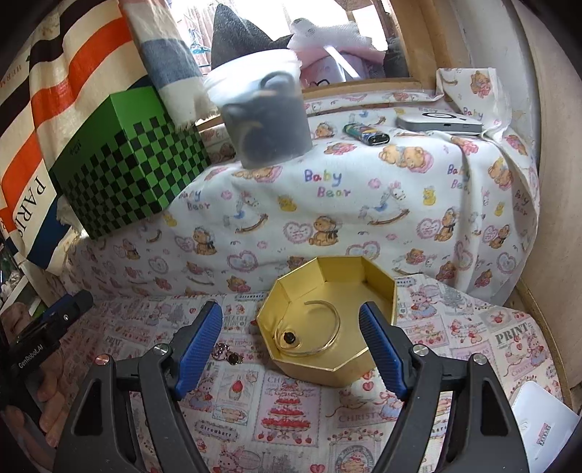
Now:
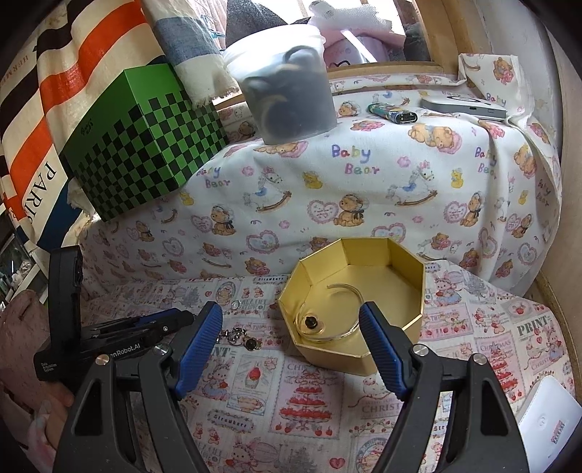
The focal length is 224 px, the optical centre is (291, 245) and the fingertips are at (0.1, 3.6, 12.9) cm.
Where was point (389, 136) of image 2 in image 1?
[360, 159]
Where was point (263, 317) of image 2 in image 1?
[245, 332]
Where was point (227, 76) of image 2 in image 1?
[208, 100]
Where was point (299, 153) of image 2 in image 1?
[273, 178]
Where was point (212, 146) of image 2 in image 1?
[194, 168]
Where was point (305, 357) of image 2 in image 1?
[283, 371]
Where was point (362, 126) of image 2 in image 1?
[335, 149]
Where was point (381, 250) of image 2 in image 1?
[356, 267]
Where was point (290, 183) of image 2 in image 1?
[266, 206]
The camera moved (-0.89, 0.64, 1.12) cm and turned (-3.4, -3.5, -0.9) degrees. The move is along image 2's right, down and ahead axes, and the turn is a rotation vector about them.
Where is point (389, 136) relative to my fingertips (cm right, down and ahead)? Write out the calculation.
In image 1: (360, 159)
Lens distortion: too large to triangulate
Depth by eye ≈ 14.6 cm
Right of the camera ≈ 7.6 cm
Down from the camera ≈ -8.4 cm
Offset = (right, down, depth) - fingertips = (7.6, -8.4, 14.6) - (0.1, 3.6, 12.9) = (7.5, -12.0, 1.7) cm
Would the fingertips close on that exact spot? no
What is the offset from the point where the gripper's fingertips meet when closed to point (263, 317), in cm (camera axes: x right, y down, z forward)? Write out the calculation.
In image 1: (245, 332)
Lens distortion: small
Without the rotation = (245, 332) rotated by (3.4, 3.5, 0.9) degrees = (259, 316)
Disparity in x = 259 - 263 = -4 px, too small to triangulate
Depth by eye ≈ 22.4 cm
Right of the camera ≈ -2.9 cm
Down from the camera ≈ 7.5 cm
Offset = (right, down, depth) - fingertips = (-2.9, 7.5, 22.4) - (0.1, 3.6, 12.9) = (-3.0, 3.9, 9.5) cm
Would the fingertips close on that exact spot? no
